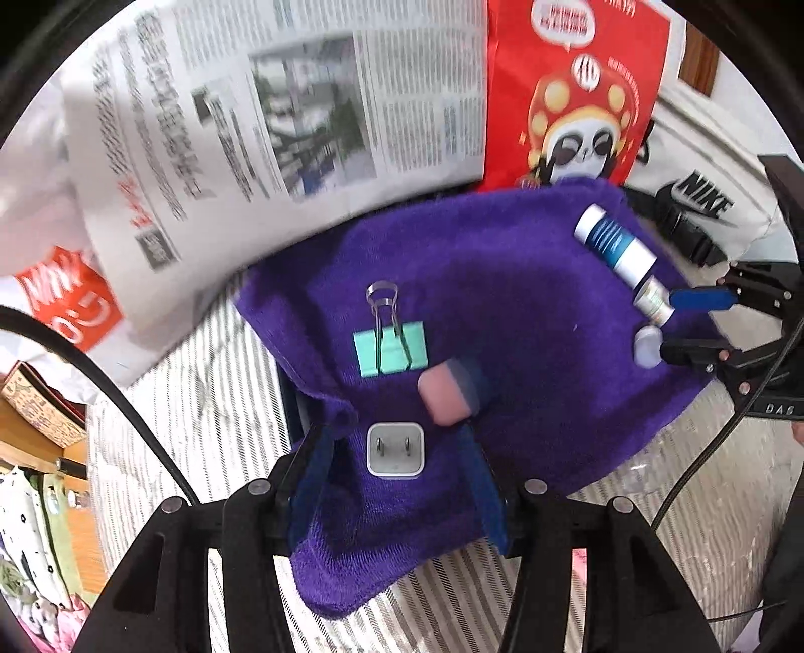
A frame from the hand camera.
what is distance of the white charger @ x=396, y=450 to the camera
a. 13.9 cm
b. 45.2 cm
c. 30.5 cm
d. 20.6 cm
a

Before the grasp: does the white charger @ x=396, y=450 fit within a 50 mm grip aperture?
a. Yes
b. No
a

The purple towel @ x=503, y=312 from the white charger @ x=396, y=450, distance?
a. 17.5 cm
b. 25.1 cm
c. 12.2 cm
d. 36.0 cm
c

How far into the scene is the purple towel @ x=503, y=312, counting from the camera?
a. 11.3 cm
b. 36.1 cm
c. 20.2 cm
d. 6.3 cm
c

